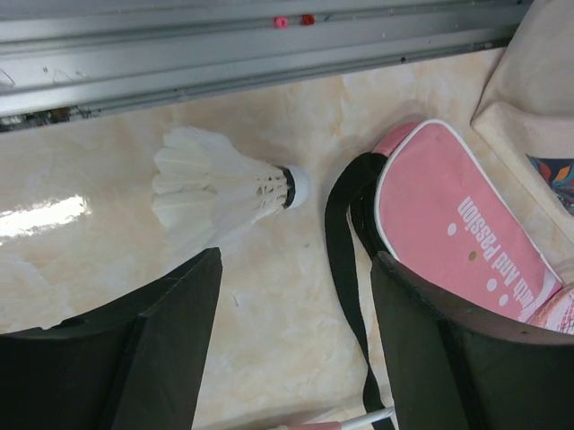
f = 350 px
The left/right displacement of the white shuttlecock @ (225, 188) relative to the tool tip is 4 cm to the left.
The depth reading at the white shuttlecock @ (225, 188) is 18 cm.
